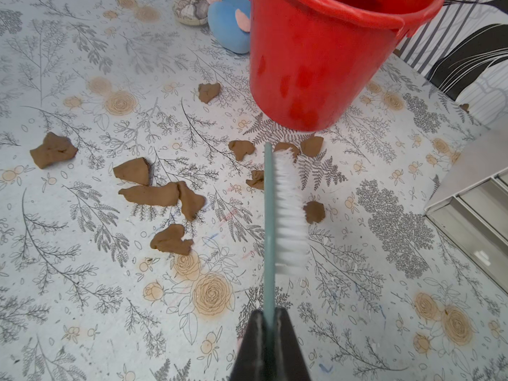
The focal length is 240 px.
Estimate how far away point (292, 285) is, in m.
0.27
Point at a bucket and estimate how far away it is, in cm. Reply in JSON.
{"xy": [323, 44], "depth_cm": 22.4}
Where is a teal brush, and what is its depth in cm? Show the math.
Location: (285, 216)
Endpoints: (264, 255), (306, 256)
Apparent size = √((306 − 264)² + (256 − 255)²) = 42 px
Physical size ≈ 1.9 cm
Depth = focal length × physical size / apparent size = 240 × 1.9 / 42 = 10.9 cm
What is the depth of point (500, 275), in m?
0.31
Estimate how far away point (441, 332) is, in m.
0.28
